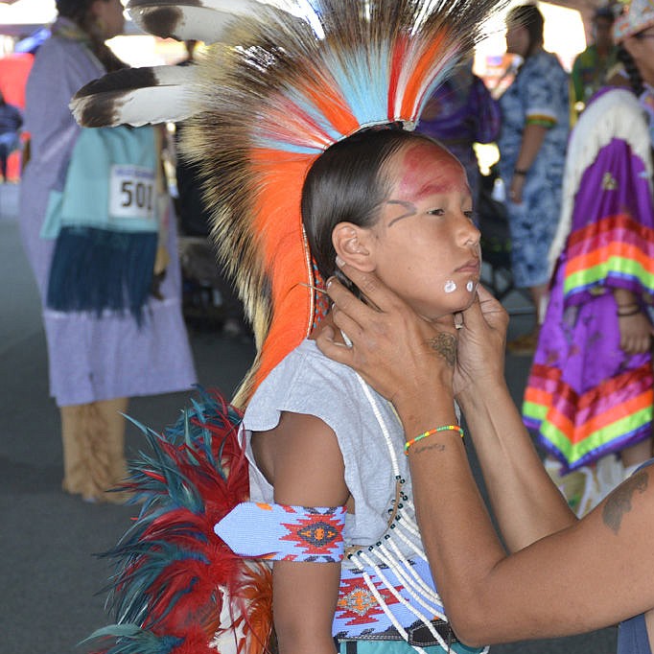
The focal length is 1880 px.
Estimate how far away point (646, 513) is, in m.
1.776
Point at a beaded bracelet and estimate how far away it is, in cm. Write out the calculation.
Position in the image: (432, 433)
Endpoints: (403, 448), (459, 426)
Apparent span = sqrt((459 - 403)**2 + (448 - 426)**2) = 60 px
True span ~ 6.2 cm
Distance = focal length * true span / apparent span = 1880 * 6.2 / 60 = 194.3 cm
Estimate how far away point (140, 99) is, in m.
2.148
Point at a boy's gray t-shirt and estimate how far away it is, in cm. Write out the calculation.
Position in the image: (348, 427)
Endpoints: (281, 363), (413, 551)
Apparent span = sqrt((413 - 281)**2 + (551 - 363)**2) = 230 px
True span ~ 24.4 cm
Distance = focal length * true span / apparent span = 1880 * 24.4 / 230 = 199.4 cm
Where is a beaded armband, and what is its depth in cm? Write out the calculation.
Position in the image: (284, 532)
Endpoints: (214, 527), (342, 536)
Apparent span = sqrt((342 - 214)**2 + (536 - 527)**2) = 128 px
True span ~ 13.2 cm
Distance = focal length * true span / apparent span = 1880 * 13.2 / 128 = 193.9 cm
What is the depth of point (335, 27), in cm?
204.0
